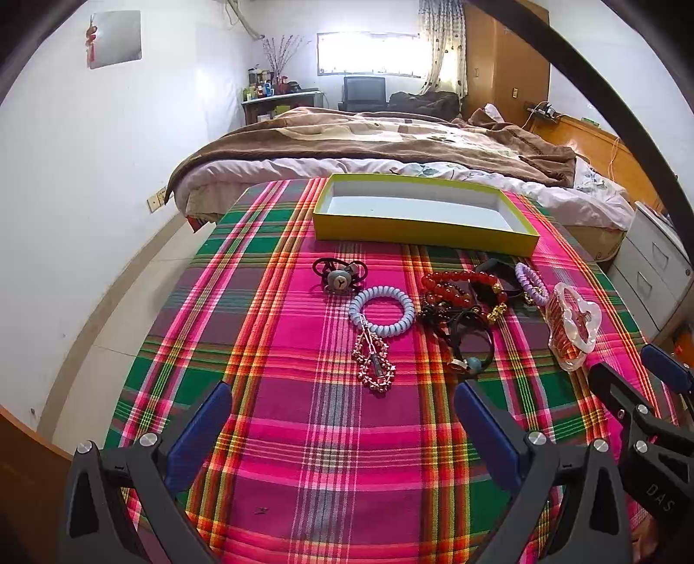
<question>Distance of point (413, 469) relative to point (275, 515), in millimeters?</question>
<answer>My estimate is 86 mm.</answer>
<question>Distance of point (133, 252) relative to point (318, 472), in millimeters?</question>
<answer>My estimate is 1493 mm.</answer>
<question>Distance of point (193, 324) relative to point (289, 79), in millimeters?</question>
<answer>My estimate is 3001 mm.</answer>
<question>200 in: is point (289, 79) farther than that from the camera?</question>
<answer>No</answer>
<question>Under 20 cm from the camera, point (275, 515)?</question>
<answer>Yes</answer>
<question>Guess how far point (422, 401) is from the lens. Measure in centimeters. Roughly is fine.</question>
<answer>About 16 cm.</answer>
